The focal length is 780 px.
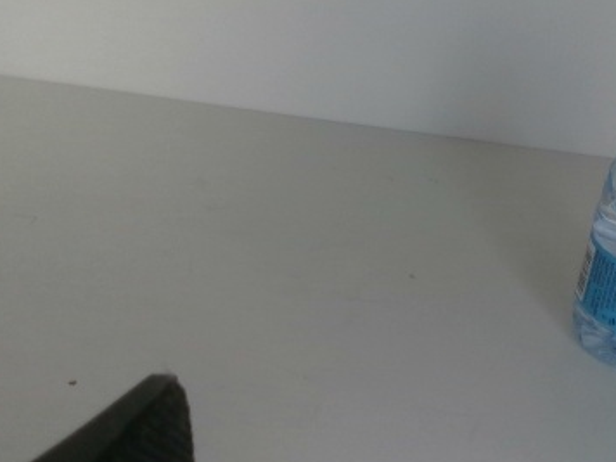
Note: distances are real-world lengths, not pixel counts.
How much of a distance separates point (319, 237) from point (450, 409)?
16.2cm

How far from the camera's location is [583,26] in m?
0.57

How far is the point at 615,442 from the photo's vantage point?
337mm

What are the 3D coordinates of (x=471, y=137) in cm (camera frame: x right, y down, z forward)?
(13.6, -7.8, 63.9)

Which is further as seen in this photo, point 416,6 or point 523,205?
point 416,6

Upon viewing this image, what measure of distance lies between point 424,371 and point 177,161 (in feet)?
0.89

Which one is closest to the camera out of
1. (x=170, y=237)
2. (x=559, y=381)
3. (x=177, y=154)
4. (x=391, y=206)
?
(x=559, y=381)

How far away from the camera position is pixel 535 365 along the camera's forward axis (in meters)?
0.38

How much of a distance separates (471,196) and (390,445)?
259 millimetres

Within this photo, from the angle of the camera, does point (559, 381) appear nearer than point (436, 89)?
Yes

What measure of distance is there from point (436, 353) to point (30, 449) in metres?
0.19

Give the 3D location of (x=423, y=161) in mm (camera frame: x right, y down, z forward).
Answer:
(88, -53, 595)

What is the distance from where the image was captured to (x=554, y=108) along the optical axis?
60.8 centimetres

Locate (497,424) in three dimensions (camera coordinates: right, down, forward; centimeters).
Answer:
(8.4, 8.7, 34.4)

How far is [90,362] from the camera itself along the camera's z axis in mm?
371

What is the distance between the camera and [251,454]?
1.060 feet

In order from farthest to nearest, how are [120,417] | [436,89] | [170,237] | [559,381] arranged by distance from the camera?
1. [436,89]
2. [170,237]
3. [559,381]
4. [120,417]

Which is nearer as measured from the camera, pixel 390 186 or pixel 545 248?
pixel 545 248

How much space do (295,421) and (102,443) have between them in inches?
9.91

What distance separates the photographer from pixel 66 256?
1.475 feet

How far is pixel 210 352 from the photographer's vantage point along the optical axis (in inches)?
15.00

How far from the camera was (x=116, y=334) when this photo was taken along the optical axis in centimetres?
39.0

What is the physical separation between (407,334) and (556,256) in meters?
0.14
